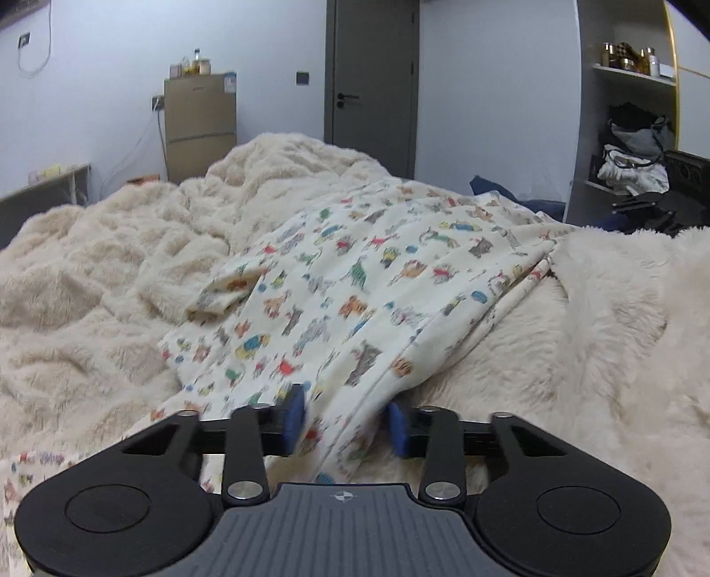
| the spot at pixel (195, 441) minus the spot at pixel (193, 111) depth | -122.4 centimetres |
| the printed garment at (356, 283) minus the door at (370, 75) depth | -172.9 centimetres |
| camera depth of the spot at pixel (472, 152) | 194.8 centimetres |
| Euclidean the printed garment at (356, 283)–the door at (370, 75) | 244.3 centimetres |
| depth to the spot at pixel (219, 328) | 28.1 centimetres |
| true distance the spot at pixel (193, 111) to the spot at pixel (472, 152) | 175.3 centimetres |
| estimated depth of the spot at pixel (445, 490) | 5.9 centimetres |
